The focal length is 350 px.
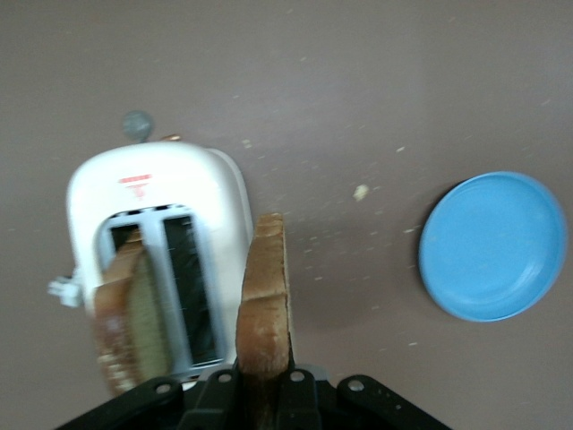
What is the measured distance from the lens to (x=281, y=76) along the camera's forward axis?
16.48 inches

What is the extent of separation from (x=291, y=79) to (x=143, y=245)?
0.266 metres

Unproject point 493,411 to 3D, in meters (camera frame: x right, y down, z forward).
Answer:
(0.302, 0.284, 0.507)

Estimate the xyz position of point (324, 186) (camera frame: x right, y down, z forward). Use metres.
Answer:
(0.045, -0.041, 0.441)

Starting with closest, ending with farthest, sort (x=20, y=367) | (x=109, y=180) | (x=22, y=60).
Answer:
(x=109, y=180) → (x=22, y=60) → (x=20, y=367)

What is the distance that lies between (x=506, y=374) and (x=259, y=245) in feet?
1.693

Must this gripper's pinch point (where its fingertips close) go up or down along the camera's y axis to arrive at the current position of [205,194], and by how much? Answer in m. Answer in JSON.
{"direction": "up", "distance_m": 0.081}

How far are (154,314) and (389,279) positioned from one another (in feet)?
1.017

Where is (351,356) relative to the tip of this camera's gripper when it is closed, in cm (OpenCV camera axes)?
(9.6, 12.6, 31.1)

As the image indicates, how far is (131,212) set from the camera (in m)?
0.273

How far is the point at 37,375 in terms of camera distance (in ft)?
1.444

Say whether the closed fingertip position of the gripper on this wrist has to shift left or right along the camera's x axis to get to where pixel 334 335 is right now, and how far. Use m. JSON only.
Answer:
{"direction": "right", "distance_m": 0.071}

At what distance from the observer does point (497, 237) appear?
18.34 inches

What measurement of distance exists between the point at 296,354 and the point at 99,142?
14.39 inches

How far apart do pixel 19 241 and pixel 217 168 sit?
306 mm

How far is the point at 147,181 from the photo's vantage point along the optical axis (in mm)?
265

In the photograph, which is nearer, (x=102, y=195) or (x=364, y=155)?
(x=102, y=195)

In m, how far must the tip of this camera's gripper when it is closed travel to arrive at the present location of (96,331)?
0.113

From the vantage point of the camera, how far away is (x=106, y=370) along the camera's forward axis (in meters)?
0.207

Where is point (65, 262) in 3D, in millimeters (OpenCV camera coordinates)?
(-276, 54, 424)

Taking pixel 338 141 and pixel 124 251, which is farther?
pixel 338 141

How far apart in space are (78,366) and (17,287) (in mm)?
125

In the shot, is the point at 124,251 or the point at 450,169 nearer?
the point at 124,251

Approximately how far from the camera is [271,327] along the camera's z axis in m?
0.121

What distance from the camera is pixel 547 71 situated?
1.467ft

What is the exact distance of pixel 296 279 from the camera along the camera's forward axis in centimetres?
45.4

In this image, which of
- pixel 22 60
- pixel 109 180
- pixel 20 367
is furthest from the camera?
pixel 20 367
